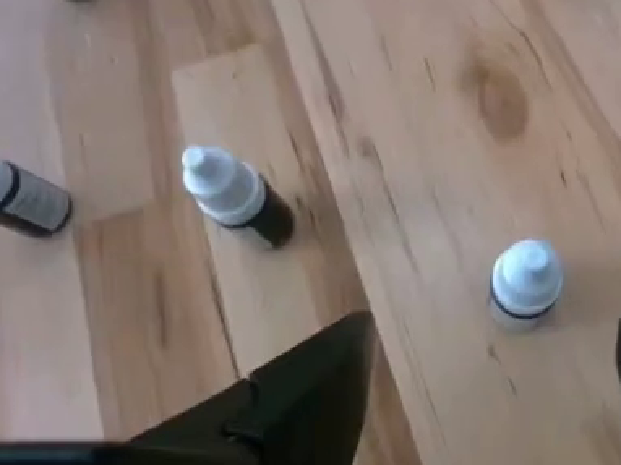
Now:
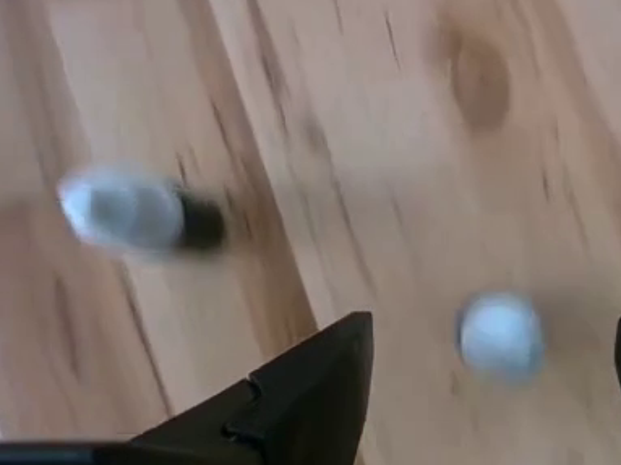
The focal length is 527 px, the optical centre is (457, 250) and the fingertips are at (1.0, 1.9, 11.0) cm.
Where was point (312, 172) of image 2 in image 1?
[367, 180]
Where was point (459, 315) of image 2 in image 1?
[493, 290]
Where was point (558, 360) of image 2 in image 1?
[584, 326]
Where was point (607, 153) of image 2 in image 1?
[615, 150]
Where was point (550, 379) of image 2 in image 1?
[579, 343]
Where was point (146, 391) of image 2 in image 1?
[220, 360]
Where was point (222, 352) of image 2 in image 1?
[286, 327]
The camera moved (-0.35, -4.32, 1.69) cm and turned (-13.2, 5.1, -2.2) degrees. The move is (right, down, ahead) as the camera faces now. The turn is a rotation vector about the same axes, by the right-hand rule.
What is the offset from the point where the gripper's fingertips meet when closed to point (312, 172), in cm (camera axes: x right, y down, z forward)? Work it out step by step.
Same point in image 1: (367, 180)
Lens distortion: small
With the camera's turn undone = (367, 180) rotated by (13.2, -5.1, 2.2) degrees = (316, 43)
Shift in y = 43 - 172 = -129 px
Pixels from centre = 43 - 250 = -207 px
Depth = (focal length * move down - pixels from centre * move ahead) / shift = (527 * (-4.32) - (-207) * 1.69) / (-129) = (-2276.64 - (-349.83)) / (-129) = -1926.81 / (-129) = 14.9 cm
Right of the camera = (x - centre x) * depth / focal length = (312 - 457) * 14.9 / 527 = -4.1 cm
Down from the camera = (y - centre y) * depth / focal length = (172 - 250) * 14.9 / 527 = -2.2 cm
From the fingertips = (right, down, depth) - fingertips = (-4.1, -2.2, 14.9) - (1.0, 1.9, 11.0) = (-5.1, -4.1, 3.9) cm
Would closing now pinch that exact spot? no
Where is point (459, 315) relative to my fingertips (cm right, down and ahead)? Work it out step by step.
Same point in image 1: (493, 290)
Lens distortion: small
With the camera's turn undone = (493, 290) rotated by (13.2, -5.1, 2.2) degrees = (447, 168)
Shift in y = 168 - 315 = -147 px
Pixels from centre = 168 - 250 = -82 px
Depth = (focal length * move down - pixels from centre * move ahead) / shift = (527 * (-4.32) - (-82) * 1.69) / (-147) = (-2276.64 - (-138.58)) / (-147) = -2138.06 / (-147) = 14.5 cm
Right of the camera = (x - centre x) * depth / focal length = (459 - 457) * 14.5 / 527 = 0.1 cm
Down from the camera = (y - centre y) * depth / focal length = (315 - 250) * 14.5 / 527 = 1.8 cm
From the fingertips = (right, down, depth) - fingertips = (0.1, 1.8, 14.5) - (1.0, 1.9, 11.0) = (-0.9, -0.1, 3.5) cm
Would closing now pinch that exact spot? no
